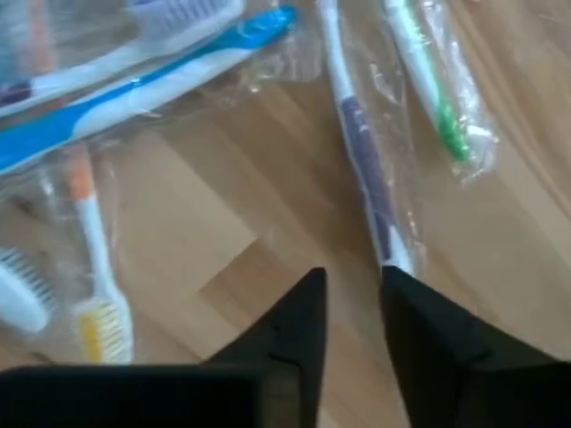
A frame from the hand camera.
A mislabeled point sits on the dark purple handle at (361, 144) although it was supposed to mark the toothbrush at (1, 152). Is the mistake an offset to the left or right?
Answer: right
For someone standing opposite the camera and facing it, is the toothbrush at (1, 152) to their right or left of the dark purple handle at (361, 144)?
Answer: right
